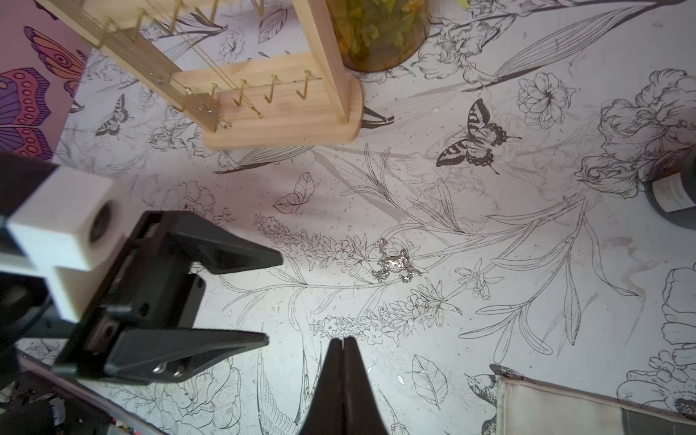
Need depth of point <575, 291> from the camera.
24.0cm

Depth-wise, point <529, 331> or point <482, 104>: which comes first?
point <529, 331>

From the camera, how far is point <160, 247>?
16.3cm

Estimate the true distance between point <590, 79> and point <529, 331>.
26.5cm

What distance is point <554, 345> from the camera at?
23.7cm

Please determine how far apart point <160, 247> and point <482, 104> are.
34.9cm

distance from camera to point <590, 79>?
27.0cm

